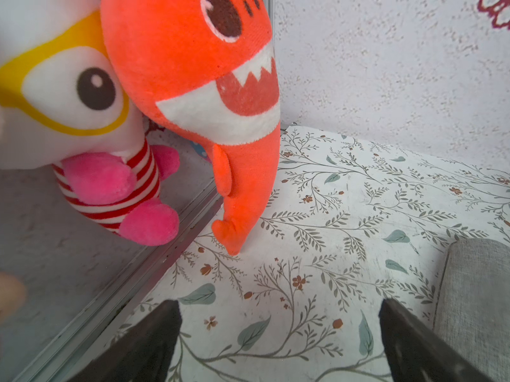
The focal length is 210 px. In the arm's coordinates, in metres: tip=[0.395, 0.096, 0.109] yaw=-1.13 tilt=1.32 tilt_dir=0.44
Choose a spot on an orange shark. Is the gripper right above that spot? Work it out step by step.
Orange shark: pixel (200, 82)
Spot straight below the gripper: (285, 370)
Gap right in the image: about -0.047 m
Gap up in the image: about 0.087 m
Image right, in the arm's axes = (cos(yaw), sin(yaw)) = (cos(-1.13), sin(-1.13)) = (0.427, -0.904)
Image up, in the arm's axes = (-sin(yaw), cos(yaw)) = (0.904, 0.427)
Move = gap right * image right + gap up * image up = -0.047 * (0.427, -0.904) + 0.087 * (0.904, 0.427) = (0.059, 0.080) m
Target = tip + move = (0.395, 0.096) + (0.059, 0.080) = (0.454, 0.176) m
Length of the move = sqrt(0.059^2 + 0.080^2) = 0.099 m
Lined up (within 0.02 m)? 0.099 >= 0.02, so no
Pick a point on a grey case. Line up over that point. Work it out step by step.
Grey case: pixel (487, 298)
Spot straight below the gripper: (285, 370)
Gap right in the image: about 0.162 m
Gap up in the image: about 0.036 m
Image right, in the arm's axes = (cos(yaw), sin(yaw)) = (cos(-1.13), sin(-1.13)) = (0.427, -0.904)
Image up, in the arm's axes = (-sin(yaw), cos(yaw)) = (0.904, 0.427)
Move = gap right * image right + gap up * image up = 0.162 * (0.427, -0.904) + 0.036 * (0.904, 0.427) = (0.102, -0.131) m
Target = tip + move = (0.395, 0.096) + (0.102, -0.131) = (0.497, -0.035) m
Length of the move = sqrt(0.102^2 + (-0.131)^2) = 0.166 m
Lined up before the move (within 0.02 m)? 0.166 >= 0.02, so no
